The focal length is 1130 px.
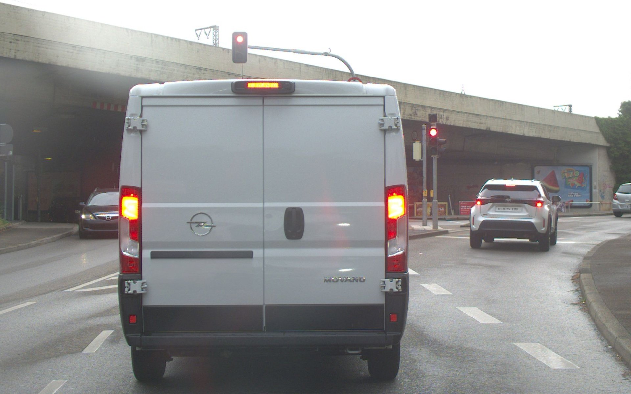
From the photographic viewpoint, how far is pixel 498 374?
29.4 ft

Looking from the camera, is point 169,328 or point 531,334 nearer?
point 169,328

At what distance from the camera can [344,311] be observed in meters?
7.72

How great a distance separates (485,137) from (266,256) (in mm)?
58221

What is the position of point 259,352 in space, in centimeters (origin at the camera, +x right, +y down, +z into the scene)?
(-37, 108, 769)

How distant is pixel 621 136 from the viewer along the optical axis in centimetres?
7302

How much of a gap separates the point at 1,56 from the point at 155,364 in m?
32.1

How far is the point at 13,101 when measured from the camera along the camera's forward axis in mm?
41833

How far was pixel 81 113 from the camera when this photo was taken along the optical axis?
148 feet

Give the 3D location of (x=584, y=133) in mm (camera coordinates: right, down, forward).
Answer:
(16651, -3657, 69263)

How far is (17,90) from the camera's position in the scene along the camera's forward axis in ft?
132

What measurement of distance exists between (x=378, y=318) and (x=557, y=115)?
60826 millimetres

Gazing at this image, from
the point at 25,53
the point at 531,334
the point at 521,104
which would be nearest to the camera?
the point at 531,334

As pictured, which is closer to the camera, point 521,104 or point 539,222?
point 539,222

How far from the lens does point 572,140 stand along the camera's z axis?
71157mm

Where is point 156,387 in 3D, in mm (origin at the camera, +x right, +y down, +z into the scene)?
(-1068, 1321, 7682)

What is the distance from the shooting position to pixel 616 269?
690 inches

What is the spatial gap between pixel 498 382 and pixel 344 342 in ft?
5.21

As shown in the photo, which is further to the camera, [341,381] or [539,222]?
[539,222]

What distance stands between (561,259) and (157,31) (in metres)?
23.9

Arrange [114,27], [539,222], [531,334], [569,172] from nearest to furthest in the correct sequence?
[531,334] < [539,222] < [114,27] < [569,172]

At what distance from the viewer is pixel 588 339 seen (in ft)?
36.0

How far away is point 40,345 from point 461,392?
174 inches
